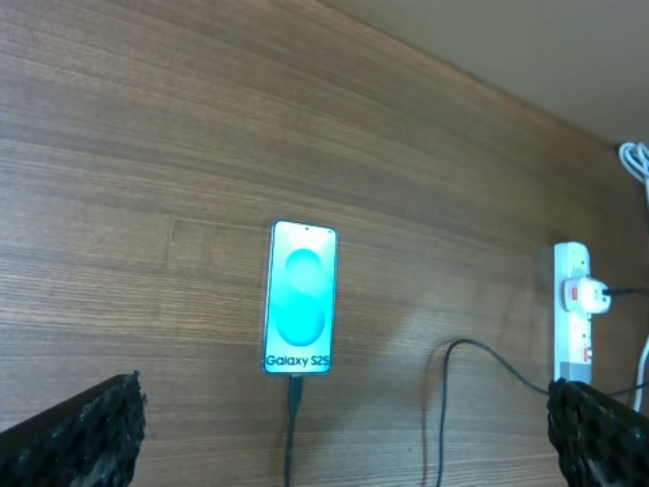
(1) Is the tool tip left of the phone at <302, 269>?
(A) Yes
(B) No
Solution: (B)
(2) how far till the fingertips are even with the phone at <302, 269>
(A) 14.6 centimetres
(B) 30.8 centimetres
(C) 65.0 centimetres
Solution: (B)
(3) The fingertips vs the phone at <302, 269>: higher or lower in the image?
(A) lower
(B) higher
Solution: (A)
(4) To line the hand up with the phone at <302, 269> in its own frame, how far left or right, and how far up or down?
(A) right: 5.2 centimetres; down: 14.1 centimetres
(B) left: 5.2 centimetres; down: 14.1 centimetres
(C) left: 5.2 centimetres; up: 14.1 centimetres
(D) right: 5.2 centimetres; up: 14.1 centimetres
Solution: (B)
